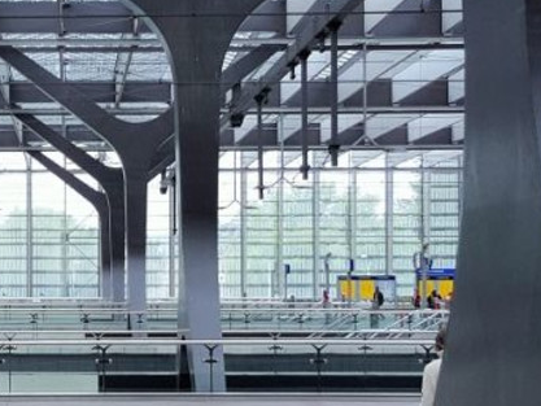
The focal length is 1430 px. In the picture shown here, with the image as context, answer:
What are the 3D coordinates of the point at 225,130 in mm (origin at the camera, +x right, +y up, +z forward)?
(-1708, 2726, 53577)

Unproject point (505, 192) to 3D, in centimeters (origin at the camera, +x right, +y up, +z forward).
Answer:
(78, 3, 489)

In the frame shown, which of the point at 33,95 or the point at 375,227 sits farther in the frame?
the point at 375,227

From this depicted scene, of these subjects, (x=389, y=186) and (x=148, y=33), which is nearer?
(x=148, y=33)

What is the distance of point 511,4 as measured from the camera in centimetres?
478

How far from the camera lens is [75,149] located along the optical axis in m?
42.7

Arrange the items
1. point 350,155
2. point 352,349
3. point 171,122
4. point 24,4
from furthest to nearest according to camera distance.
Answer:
point 350,155 > point 171,122 > point 24,4 > point 352,349

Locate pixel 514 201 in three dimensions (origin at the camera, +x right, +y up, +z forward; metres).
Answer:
(0.80, 0.00, 4.79)

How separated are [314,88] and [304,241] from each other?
105 feet

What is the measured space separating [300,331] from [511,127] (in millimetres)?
25022

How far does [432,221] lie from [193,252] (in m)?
48.6

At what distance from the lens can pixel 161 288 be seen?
234 ft

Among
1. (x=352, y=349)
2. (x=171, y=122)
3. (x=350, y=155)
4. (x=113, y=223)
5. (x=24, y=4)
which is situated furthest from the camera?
(x=350, y=155)

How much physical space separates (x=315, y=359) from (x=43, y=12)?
39.1 feet

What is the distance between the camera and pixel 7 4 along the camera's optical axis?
93.3 ft

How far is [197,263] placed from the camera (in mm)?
21763

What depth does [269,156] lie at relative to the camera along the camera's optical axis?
6684cm

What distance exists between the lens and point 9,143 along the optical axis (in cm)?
5584

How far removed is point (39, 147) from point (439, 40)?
1077 inches

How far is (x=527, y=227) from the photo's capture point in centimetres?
466

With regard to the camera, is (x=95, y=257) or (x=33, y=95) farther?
(x=95, y=257)

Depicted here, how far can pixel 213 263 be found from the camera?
71.4ft

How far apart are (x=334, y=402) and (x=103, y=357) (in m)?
3.28
